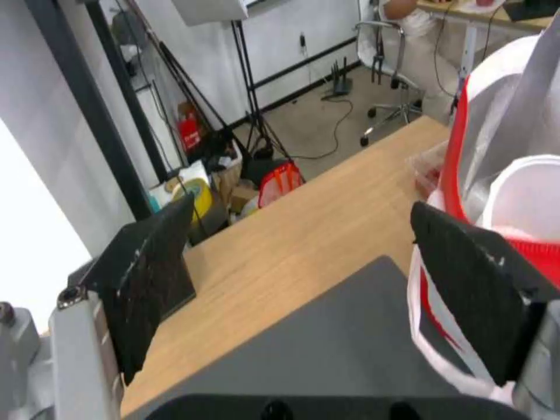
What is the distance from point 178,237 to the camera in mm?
116

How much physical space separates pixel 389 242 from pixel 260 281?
0.261 metres

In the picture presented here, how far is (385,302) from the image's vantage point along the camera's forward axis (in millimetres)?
476

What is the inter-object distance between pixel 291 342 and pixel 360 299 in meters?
0.129

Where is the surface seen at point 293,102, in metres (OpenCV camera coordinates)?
(0.147, -0.842, 2.915)

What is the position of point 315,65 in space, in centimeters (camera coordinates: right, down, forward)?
(37.0, -113.8, 293.3)

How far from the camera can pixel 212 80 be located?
8.480 feet

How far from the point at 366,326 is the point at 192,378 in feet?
0.963

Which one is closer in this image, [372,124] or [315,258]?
[315,258]

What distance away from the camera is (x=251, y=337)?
501 millimetres

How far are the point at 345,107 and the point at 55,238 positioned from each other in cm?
243.4

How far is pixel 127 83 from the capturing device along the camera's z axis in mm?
1054

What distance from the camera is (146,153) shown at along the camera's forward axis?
50.17 inches

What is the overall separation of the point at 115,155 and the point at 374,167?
2.023 ft

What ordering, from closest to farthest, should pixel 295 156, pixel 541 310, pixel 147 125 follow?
pixel 541 310 < pixel 147 125 < pixel 295 156

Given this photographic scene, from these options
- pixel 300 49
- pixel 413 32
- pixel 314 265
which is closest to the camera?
pixel 314 265

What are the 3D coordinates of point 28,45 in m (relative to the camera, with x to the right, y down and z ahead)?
(-0.559, -0.280, 0.629)

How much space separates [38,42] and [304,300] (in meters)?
0.766

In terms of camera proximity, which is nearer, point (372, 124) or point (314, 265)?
point (314, 265)

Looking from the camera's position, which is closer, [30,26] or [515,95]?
[515,95]

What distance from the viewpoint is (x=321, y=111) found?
2.680m

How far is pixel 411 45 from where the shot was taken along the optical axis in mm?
1656

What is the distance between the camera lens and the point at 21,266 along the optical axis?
1.848 feet
